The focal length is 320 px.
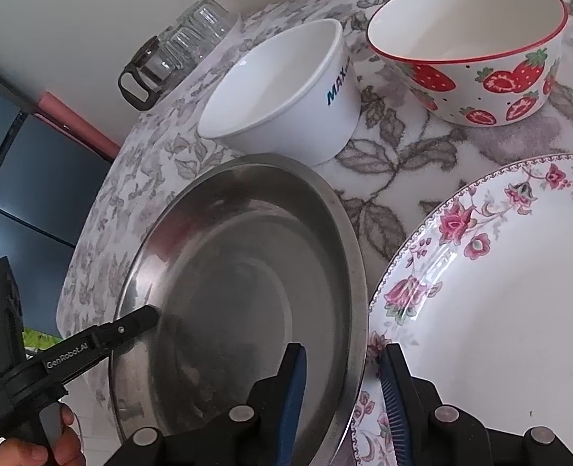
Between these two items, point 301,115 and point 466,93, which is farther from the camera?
point 301,115

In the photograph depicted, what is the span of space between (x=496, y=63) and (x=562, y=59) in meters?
0.111

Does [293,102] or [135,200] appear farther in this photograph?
[135,200]

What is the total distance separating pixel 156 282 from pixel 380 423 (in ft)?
0.713

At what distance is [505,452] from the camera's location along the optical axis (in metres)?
0.052

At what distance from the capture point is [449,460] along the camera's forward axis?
53 mm

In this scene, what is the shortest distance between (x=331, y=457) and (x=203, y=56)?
61.2 cm

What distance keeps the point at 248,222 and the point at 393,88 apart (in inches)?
5.56

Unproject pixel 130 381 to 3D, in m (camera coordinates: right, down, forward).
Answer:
(-0.133, 0.115, 0.224)

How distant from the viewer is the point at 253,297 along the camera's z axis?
19.9 cm

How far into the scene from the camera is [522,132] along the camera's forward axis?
0.442 feet

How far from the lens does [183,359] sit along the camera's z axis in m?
0.219

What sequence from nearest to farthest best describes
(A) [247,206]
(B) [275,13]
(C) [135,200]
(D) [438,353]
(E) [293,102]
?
(D) [438,353], (E) [293,102], (A) [247,206], (C) [135,200], (B) [275,13]

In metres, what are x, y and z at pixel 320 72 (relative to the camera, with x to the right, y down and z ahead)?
(0.015, -0.086, 0.158)

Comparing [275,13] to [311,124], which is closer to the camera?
[311,124]

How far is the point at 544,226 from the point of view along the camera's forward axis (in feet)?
0.346

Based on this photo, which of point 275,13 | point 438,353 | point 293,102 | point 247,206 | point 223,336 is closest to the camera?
point 438,353

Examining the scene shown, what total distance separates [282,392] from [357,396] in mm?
35

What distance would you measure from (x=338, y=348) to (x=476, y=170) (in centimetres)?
11.6

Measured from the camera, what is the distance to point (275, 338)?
0.177 meters

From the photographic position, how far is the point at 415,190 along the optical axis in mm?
163

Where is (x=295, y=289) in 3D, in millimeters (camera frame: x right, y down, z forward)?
(5, 32, 182)

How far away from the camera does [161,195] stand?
0.362 meters
